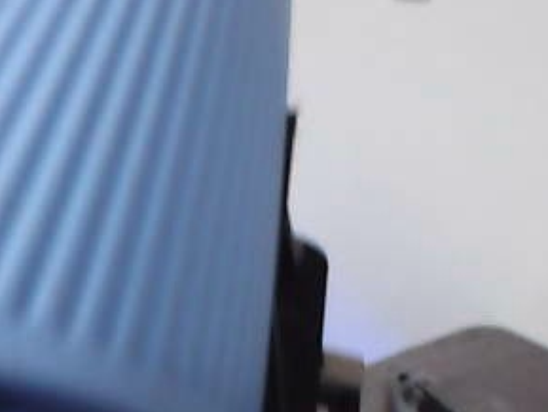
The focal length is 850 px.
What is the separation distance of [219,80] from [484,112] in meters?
0.859

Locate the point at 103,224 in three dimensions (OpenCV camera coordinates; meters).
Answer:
(-0.015, 0.002, 0.078)

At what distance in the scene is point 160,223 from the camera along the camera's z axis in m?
0.082

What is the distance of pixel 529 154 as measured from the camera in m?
0.890

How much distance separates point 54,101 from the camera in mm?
84

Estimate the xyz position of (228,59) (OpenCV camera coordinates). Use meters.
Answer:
(-0.005, -0.017, 0.103)

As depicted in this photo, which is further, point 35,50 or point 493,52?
point 493,52

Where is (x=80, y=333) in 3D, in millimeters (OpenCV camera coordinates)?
(-16, 10, 71)

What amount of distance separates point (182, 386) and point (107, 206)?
1.8cm

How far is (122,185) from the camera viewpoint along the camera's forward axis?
8.2 centimetres

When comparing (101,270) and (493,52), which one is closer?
(101,270)

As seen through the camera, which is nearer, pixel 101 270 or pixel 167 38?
pixel 101 270

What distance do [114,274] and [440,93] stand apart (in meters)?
0.910

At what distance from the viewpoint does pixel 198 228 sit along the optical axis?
8.6cm

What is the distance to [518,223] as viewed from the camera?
911mm

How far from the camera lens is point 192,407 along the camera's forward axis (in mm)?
76

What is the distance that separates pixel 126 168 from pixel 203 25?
33 mm

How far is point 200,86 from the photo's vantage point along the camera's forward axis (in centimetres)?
9.7

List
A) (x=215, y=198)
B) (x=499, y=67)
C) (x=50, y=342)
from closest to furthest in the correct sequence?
(x=50, y=342), (x=215, y=198), (x=499, y=67)

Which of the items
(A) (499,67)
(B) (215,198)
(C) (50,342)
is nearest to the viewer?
(C) (50,342)

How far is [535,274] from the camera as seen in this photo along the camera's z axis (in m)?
0.908

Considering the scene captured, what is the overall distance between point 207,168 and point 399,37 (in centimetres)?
91.7
